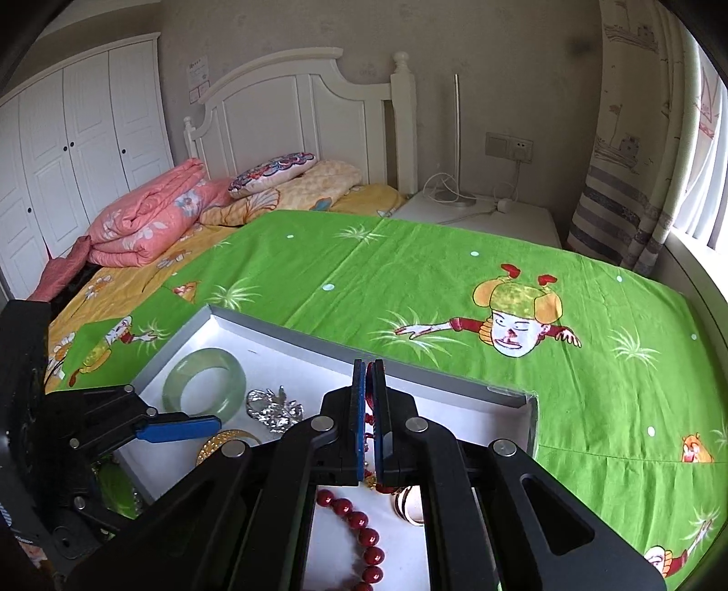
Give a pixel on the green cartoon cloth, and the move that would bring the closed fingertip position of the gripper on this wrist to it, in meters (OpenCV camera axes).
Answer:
[455,273], offset (0.099, -0.067, 0.174)

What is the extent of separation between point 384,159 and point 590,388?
106.0 centimetres

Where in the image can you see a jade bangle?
(205, 355)

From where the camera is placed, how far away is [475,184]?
0.930 m

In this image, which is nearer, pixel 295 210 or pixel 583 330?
pixel 583 330

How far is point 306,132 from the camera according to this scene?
3.504ft

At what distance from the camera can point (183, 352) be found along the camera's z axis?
0.222m

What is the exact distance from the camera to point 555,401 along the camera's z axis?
16.8cm

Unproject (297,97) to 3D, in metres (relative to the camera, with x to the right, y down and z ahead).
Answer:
(-0.299, -0.893, 0.969)

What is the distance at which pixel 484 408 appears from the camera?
164mm

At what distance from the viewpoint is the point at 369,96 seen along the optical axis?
33.84 inches

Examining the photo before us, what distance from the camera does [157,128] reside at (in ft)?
4.596

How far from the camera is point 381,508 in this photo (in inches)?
5.08

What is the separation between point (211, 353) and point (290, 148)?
4.040 ft

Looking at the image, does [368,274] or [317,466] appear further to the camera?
[368,274]

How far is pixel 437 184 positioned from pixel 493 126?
318mm

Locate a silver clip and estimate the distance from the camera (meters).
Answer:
(273, 409), 0.171 meters

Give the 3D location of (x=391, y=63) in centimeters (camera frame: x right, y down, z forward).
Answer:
(9.7, -88.2, 76.4)

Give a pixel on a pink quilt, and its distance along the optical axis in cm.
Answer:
(150,214), 79.9 cm

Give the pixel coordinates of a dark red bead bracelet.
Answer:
[360, 518]

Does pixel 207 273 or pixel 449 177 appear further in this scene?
pixel 449 177

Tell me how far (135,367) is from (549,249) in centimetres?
54.2
